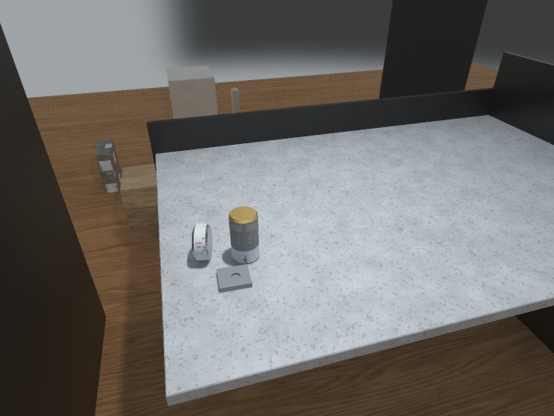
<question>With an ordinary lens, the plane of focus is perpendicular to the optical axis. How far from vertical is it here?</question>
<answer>33°</answer>
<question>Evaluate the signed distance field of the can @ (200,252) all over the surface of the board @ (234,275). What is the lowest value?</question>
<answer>34 millimetres</answer>
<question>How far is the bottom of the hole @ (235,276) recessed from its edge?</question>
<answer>5 millimetres</answer>
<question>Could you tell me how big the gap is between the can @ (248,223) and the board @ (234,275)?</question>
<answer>11 millimetres</answer>
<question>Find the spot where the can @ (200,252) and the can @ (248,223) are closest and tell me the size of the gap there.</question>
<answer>49 millimetres</answer>
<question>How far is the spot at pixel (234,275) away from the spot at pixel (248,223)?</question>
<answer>124 millimetres</answer>
